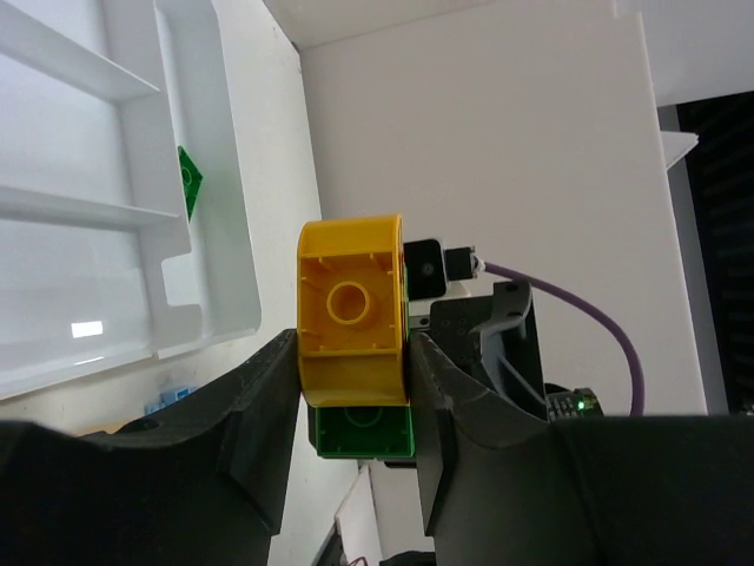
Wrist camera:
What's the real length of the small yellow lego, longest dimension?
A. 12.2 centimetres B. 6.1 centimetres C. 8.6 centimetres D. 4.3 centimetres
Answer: B
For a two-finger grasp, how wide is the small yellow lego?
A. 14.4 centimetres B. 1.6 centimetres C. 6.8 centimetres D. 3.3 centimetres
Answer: D
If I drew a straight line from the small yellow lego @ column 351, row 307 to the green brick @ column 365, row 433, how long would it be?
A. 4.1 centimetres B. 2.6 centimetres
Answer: A
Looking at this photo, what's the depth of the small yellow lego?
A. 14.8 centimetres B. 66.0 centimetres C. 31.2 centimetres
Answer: A
